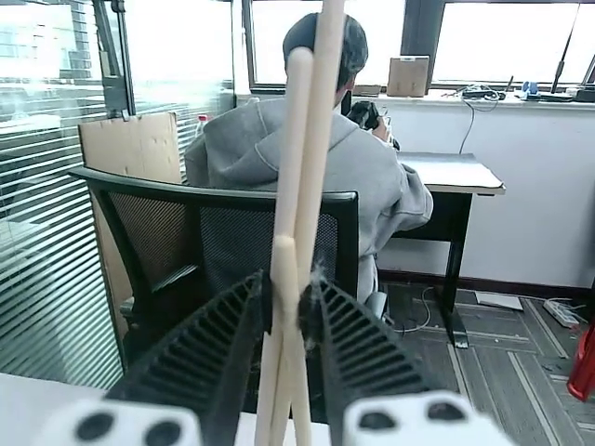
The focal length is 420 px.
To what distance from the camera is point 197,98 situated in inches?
62.90

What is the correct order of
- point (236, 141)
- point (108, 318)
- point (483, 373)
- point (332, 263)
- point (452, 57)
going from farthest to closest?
point (452, 57), point (483, 373), point (108, 318), point (236, 141), point (332, 263)

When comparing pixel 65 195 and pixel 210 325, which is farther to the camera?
pixel 65 195

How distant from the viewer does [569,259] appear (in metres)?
1.991

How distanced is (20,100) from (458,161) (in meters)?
1.552

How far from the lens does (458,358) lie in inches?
66.78

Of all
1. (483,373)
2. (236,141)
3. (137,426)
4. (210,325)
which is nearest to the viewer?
(137,426)

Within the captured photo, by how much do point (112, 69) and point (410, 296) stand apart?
167.5 cm

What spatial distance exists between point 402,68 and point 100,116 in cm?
134.2

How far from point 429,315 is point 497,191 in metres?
0.778

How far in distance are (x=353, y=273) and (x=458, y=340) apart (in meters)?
1.367

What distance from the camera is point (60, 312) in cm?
94.8

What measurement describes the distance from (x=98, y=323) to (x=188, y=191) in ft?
2.007

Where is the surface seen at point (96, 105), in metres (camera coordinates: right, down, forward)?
(-0.482, -0.273, 1.041)

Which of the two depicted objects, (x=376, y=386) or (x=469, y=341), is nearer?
(x=376, y=386)

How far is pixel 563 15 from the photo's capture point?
1837 millimetres

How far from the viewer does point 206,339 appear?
0.099 m

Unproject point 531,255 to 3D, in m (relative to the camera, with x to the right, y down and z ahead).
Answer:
(1.144, 0.184, 2.033)

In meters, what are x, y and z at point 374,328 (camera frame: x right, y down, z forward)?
(0.020, 0.027, 0.102)

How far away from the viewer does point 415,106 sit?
191.9 centimetres

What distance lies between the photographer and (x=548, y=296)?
2.086m

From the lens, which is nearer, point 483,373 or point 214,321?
point 214,321

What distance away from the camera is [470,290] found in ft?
7.108
